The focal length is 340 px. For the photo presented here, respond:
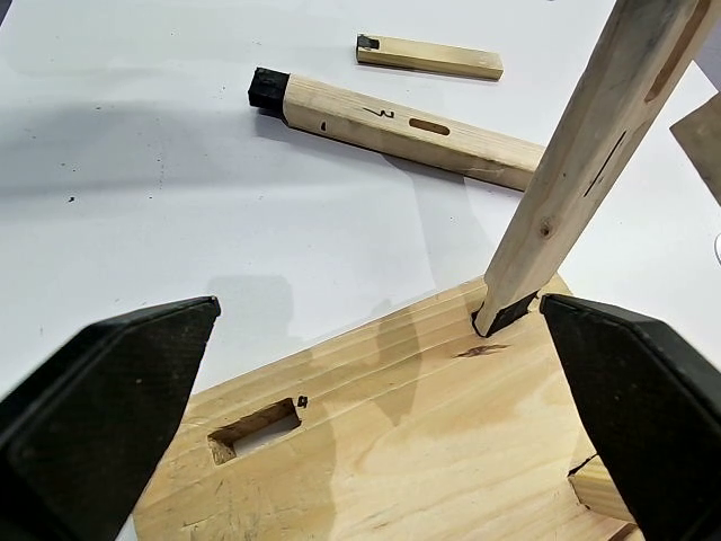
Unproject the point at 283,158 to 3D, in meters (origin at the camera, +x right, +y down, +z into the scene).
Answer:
(-0.065, -0.092, 0.245)

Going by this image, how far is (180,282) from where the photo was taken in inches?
7.75

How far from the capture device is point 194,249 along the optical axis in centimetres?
20.6

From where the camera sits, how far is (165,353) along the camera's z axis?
75 mm

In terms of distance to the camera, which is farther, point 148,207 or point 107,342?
point 148,207

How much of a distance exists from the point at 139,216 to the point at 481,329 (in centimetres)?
21.4

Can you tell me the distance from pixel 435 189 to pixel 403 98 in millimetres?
99

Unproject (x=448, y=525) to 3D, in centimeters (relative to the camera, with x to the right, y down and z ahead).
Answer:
(3.1, 10.0, 14.3)

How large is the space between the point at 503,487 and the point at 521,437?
0.079 ft

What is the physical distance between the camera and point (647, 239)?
26.9cm

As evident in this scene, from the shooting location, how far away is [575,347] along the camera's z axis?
0.083 metres

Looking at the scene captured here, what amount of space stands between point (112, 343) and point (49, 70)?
31.9cm

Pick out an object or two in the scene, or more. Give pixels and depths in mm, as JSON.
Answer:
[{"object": "short bar", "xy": [428, 56], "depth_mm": 302}]

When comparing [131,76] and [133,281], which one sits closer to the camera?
[133,281]

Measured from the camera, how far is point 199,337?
0.087 m

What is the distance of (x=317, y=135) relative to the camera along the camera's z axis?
25.8 centimetres

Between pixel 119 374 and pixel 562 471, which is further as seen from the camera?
pixel 562 471

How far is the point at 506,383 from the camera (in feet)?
0.570
